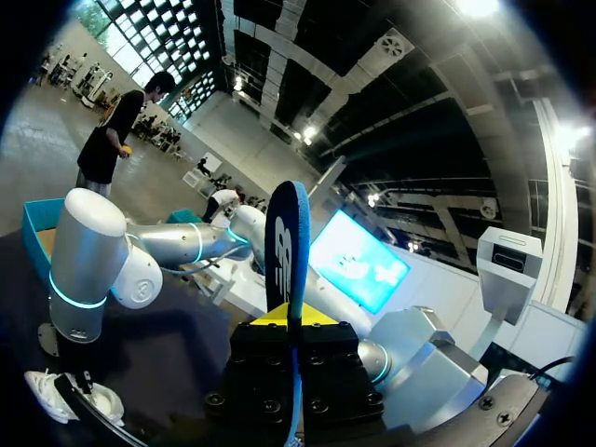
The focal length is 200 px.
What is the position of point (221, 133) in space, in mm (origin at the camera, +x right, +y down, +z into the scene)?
(-3369, -4229, 7642)

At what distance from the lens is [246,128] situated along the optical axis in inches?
309.72

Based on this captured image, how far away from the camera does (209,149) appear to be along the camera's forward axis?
7.35 meters

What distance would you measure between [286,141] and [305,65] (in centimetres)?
401.9

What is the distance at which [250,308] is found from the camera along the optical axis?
2.64 m

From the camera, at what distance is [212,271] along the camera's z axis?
1424 mm

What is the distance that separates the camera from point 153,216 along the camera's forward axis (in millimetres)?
2863

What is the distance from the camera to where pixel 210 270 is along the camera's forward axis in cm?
142.1

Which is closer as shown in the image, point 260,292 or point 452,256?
point 260,292

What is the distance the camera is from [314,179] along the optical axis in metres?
8.49

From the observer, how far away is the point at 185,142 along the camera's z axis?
23.316ft

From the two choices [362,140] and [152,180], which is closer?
[152,180]

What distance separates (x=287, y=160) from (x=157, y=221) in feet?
21.20

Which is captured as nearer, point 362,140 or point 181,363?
point 181,363

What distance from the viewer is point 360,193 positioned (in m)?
8.25

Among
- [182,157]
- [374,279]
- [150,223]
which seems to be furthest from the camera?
[182,157]

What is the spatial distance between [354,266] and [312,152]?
7.40m

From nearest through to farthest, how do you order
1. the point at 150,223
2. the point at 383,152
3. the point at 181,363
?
the point at 181,363 → the point at 150,223 → the point at 383,152

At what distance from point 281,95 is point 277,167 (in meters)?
3.13

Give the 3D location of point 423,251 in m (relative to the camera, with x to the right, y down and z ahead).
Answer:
(5.418, 1.016, 7.137)

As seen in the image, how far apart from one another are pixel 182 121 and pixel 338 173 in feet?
24.90

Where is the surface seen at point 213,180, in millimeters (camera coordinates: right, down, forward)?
(-3193, -1850, 6985)

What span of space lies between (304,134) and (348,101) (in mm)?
3015
